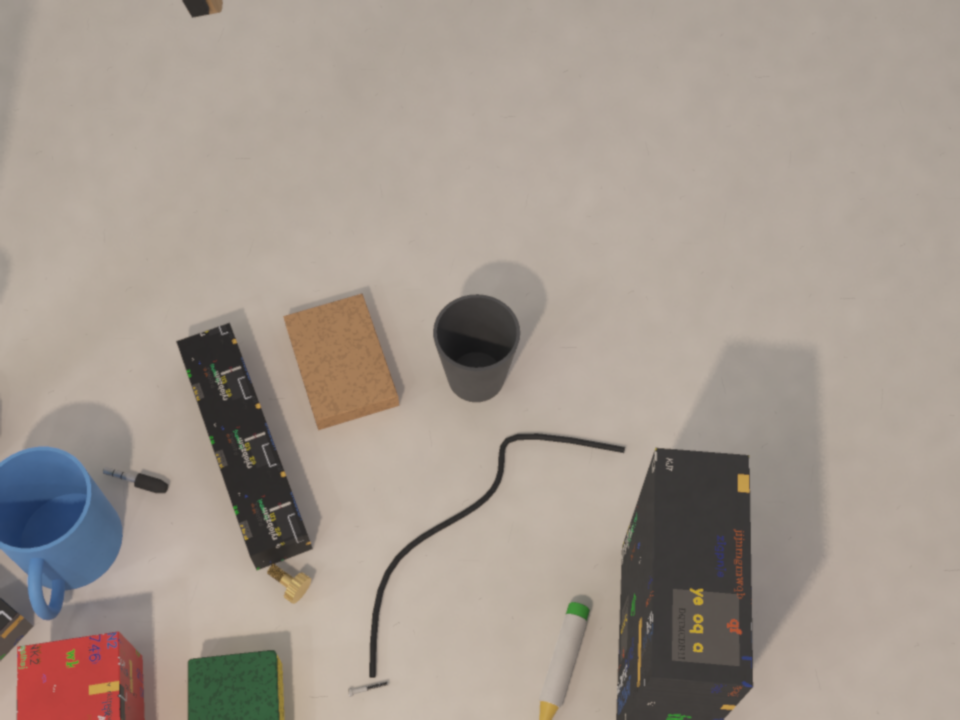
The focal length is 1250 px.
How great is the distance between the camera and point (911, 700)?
0.950 meters

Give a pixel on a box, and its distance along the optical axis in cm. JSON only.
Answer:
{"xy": [341, 361], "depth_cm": 105.5}

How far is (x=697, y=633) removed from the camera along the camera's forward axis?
2.512ft

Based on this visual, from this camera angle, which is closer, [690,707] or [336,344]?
[690,707]

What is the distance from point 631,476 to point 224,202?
451mm

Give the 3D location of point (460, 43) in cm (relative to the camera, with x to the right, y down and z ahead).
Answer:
(-1.9, -31.4, 124.1)

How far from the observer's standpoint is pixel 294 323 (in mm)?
1072

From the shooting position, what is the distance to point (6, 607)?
0.938 meters

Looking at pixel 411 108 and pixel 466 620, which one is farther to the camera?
pixel 411 108

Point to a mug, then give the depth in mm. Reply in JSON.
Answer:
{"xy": [46, 515], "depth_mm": 1008}

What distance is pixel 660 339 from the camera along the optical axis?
1090 mm

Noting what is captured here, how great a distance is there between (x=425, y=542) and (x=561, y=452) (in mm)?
137

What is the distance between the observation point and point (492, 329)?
1046mm

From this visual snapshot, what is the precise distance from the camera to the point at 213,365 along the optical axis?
3.392 feet

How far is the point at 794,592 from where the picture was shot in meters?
0.988

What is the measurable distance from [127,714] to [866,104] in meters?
0.862

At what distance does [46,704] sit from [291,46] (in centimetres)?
67.1

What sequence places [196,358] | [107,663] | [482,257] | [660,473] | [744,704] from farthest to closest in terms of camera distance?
[482,257] → [196,358] → [744,704] → [107,663] → [660,473]

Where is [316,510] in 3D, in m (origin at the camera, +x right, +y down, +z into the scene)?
(-0.133, 0.122, 1.016)
